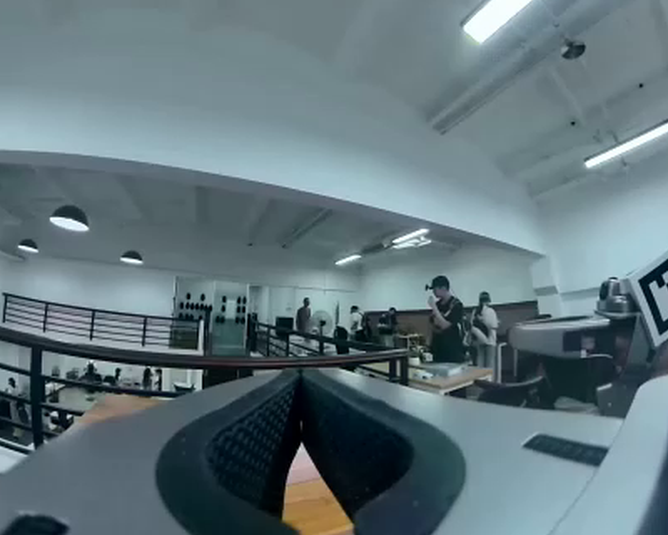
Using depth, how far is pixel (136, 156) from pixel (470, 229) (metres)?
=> ~3.02 meters
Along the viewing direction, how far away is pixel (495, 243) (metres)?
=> ~2.93 meters
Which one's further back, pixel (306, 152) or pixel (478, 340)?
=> Pixel (478, 340)
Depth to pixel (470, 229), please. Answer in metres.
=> ~2.57 meters
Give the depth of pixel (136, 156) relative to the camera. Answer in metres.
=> ~1.17 meters
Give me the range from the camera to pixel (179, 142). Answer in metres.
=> ~1.31 meters
